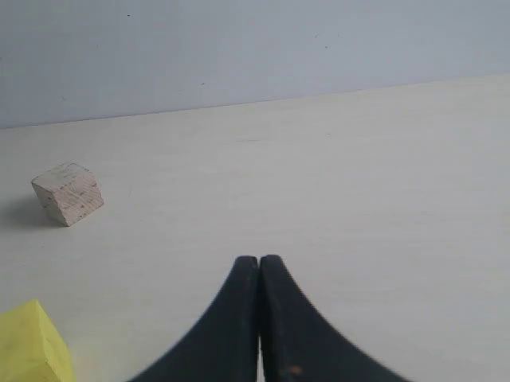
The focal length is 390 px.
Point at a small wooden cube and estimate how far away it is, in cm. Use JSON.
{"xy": [69, 193], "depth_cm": 43.8}
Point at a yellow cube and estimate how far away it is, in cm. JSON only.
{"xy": [33, 345], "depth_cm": 24.5}
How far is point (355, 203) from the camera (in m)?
0.429
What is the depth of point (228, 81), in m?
0.671
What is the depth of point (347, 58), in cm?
65.7
